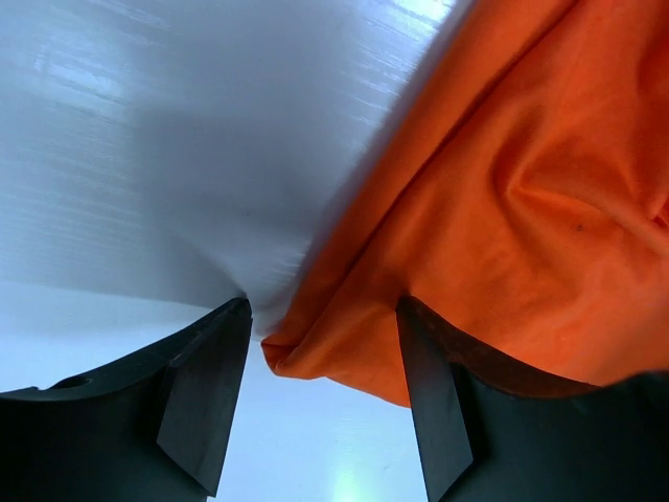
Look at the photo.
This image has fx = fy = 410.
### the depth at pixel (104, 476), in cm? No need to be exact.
approx. 6 cm

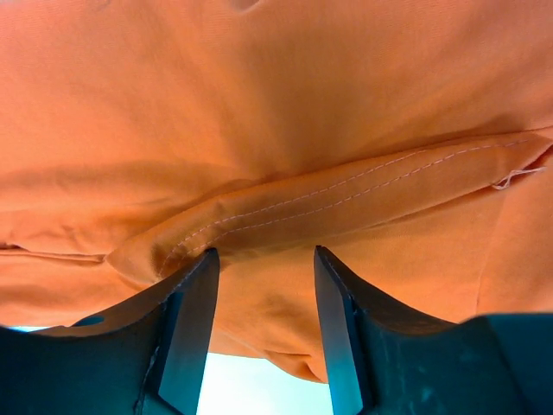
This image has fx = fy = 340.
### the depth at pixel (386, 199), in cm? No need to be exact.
approx. 13 cm

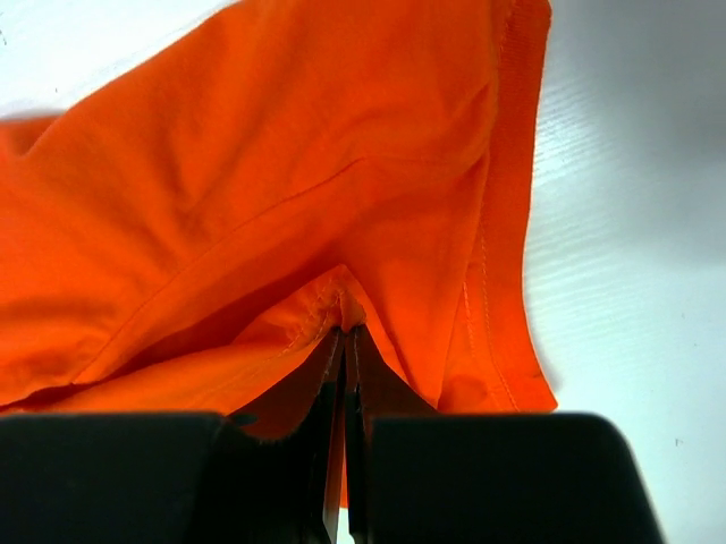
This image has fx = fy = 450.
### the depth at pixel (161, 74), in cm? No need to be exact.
approx. 14 cm

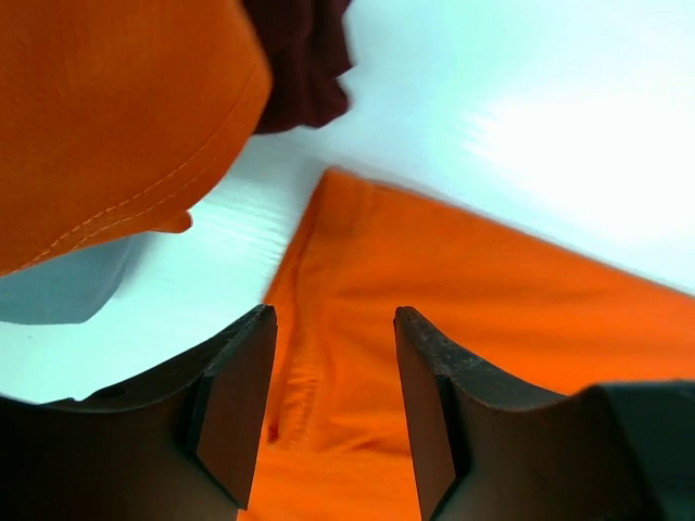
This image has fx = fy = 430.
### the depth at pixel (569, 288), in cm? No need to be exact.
approx. 20 cm

